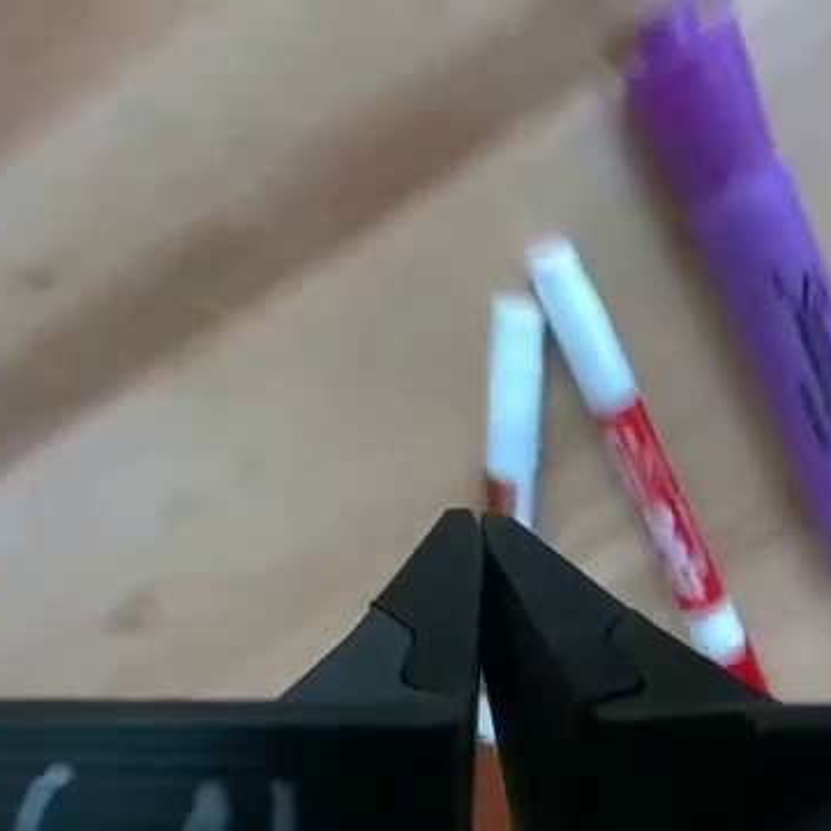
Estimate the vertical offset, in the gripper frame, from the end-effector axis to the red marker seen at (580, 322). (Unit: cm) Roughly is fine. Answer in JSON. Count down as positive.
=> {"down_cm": -3}
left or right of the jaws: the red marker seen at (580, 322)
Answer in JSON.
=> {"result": "right"}
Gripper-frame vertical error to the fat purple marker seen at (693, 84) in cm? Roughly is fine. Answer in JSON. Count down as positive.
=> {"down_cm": -7}
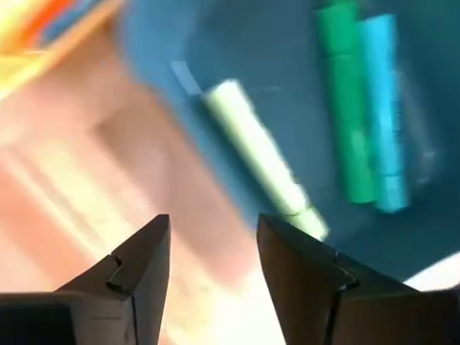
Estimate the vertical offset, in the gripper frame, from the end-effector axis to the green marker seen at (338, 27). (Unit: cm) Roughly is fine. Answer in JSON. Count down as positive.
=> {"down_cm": -7}
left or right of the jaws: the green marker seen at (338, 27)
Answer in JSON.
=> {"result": "right"}
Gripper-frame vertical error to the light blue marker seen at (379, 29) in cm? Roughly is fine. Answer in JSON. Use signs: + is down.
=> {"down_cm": -7}
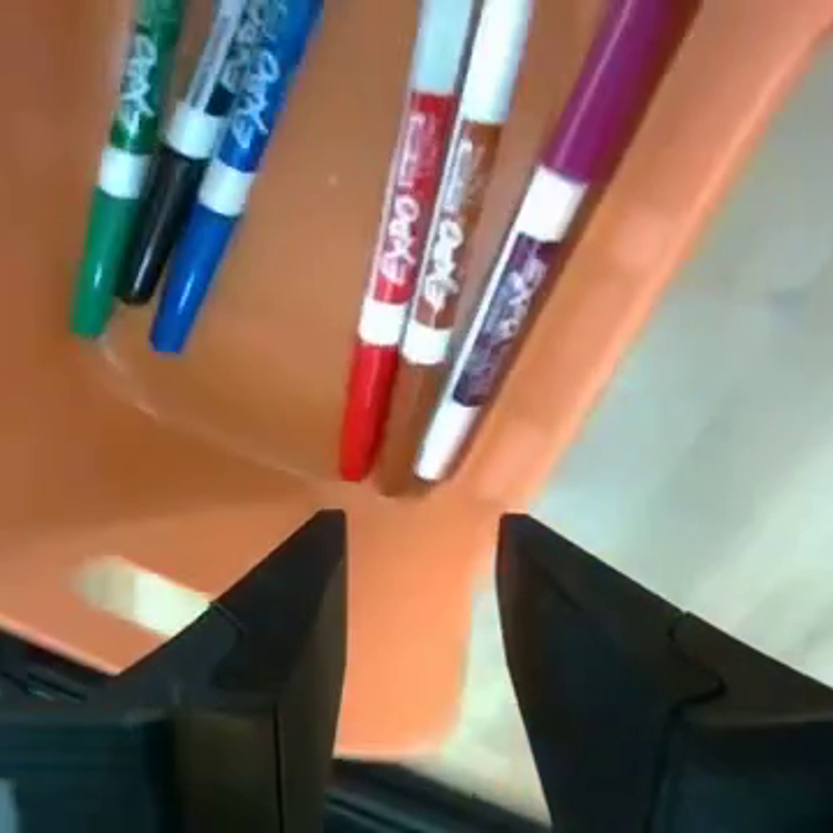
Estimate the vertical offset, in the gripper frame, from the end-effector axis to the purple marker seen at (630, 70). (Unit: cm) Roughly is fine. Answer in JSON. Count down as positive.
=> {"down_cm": -7}
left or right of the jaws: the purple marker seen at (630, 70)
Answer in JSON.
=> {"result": "right"}
